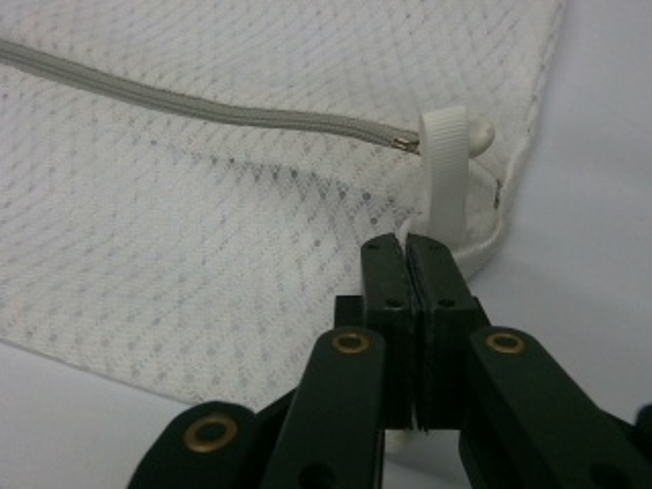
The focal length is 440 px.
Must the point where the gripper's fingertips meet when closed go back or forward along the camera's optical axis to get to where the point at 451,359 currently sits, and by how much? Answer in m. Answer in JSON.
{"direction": "back", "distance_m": 0.038}

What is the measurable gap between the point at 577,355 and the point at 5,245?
0.536 feet

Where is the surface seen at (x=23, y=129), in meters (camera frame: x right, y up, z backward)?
(-0.099, 0.038, -0.154)

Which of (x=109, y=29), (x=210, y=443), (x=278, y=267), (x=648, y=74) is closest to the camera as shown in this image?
(x=210, y=443)

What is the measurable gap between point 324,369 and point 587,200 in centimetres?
10.0

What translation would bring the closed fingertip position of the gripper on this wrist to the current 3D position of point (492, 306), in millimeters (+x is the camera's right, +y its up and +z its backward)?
(25, -10, 0)

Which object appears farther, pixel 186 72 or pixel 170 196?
pixel 186 72

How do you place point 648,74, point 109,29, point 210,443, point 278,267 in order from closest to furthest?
point 210,443
point 278,267
point 648,74
point 109,29

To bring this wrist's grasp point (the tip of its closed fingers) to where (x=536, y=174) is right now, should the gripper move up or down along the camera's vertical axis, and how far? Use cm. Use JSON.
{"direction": "up", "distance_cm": 2.7}

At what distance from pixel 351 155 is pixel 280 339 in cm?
6.2

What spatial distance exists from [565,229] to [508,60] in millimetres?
65

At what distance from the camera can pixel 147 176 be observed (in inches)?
5.63

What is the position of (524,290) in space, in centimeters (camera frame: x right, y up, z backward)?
(5.2, -1.2, -11.2)

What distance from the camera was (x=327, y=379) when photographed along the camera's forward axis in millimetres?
62

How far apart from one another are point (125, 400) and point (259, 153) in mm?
73

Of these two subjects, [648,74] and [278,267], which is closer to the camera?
[278,267]

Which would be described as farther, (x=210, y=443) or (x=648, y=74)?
(x=648, y=74)

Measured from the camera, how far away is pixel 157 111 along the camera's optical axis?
150 millimetres

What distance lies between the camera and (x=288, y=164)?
0.408 ft

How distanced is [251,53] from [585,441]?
15.4 centimetres

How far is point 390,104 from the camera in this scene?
145 mm

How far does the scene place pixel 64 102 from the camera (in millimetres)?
155

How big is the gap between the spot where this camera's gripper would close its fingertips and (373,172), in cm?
2.8

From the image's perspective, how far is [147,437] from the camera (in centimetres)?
10.8

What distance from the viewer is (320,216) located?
114 mm

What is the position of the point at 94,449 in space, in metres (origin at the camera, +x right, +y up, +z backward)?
(-0.054, -0.048, -0.107)

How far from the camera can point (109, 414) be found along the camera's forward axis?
0.111 m
